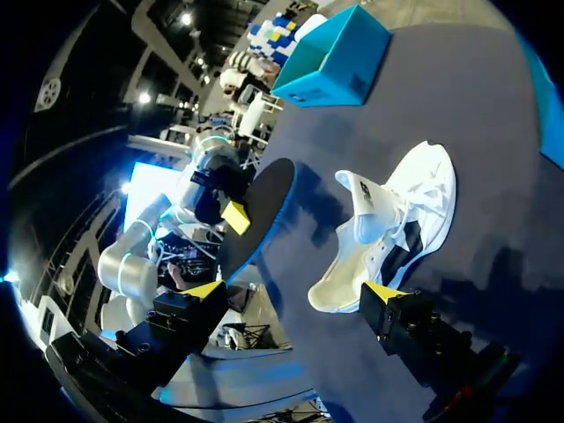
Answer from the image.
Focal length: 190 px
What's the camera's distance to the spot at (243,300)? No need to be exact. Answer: 274 centimetres.
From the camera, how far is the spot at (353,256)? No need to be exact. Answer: 26 centimetres.
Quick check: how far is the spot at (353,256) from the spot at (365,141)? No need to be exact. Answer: 25 centimetres.
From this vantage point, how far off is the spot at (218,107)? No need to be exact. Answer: 517 centimetres.
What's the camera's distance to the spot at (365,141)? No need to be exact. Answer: 36 centimetres.
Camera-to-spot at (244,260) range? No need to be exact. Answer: 20 centimetres.
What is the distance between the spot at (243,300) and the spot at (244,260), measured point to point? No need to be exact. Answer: 297 centimetres.
